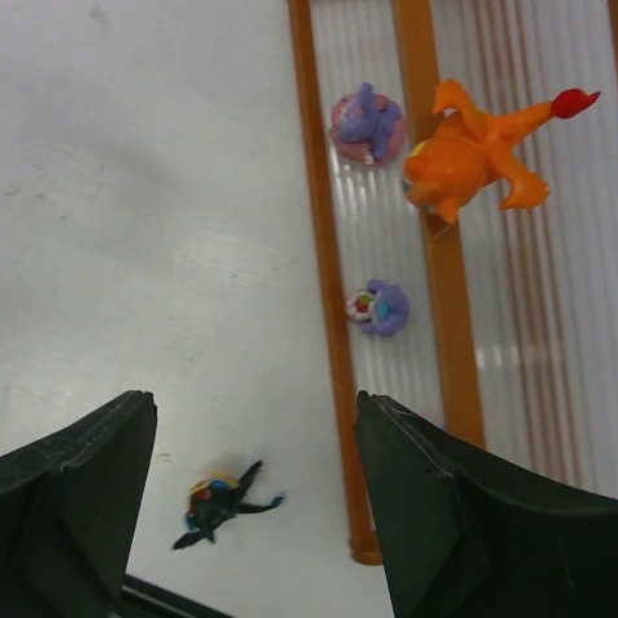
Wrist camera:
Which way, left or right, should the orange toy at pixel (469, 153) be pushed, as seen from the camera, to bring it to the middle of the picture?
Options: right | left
left

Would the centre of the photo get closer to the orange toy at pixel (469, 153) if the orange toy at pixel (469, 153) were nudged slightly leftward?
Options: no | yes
yes

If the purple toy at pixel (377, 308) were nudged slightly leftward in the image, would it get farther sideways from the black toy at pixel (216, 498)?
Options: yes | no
no

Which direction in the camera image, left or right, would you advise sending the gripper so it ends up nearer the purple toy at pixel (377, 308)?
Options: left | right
right

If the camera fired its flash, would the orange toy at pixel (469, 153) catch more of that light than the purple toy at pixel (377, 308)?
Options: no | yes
yes

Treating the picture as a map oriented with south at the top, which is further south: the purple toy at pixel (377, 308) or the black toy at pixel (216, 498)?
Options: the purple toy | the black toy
the purple toy

